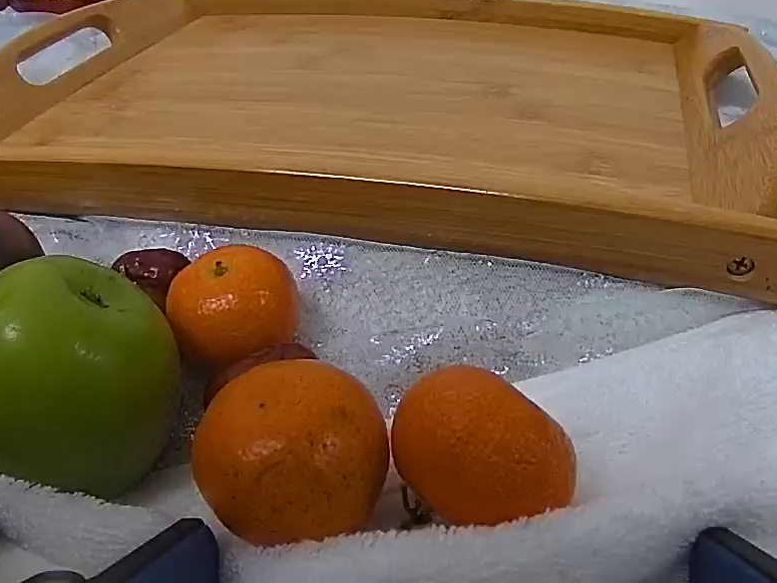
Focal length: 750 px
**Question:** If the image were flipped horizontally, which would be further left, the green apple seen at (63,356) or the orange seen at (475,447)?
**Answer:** the orange

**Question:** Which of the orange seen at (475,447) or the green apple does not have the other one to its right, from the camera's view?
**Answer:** the orange

